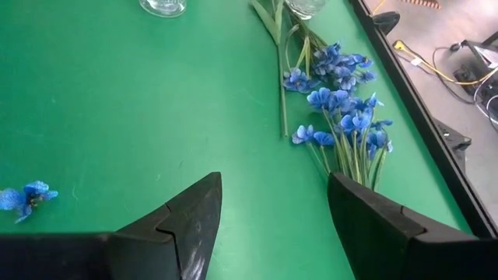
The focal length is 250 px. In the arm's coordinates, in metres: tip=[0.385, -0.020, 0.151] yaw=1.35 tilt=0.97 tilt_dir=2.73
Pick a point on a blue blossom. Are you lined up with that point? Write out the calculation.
Blue blossom: pixel (303, 134)
Where the gripper would land, going straight down: (219, 249)
Error right in the image ≈ 0.092 m
Error up in the image ≈ 0.137 m
Image right, in the arm's axes = (cos(yaw), sin(yaw)) = (cos(1.35), sin(1.35)) = (0.219, 0.976)
Image up, in the arm's axes = (-sin(yaw), cos(yaw)) = (-0.976, 0.219)
Move = error right × image right + error up × image up = 0.092 × (0.219, 0.976) + 0.137 × (-0.976, 0.219) = (-0.114, 0.120) m
Target = tip + move = (0.385, -0.020) + (-0.114, 0.120) = (0.271, 0.100) m
Distance to move = √((-0.114)² + 0.120²) = 0.166 m
Lined up (within 0.02 m)? 0.166 ≥ 0.02, so no
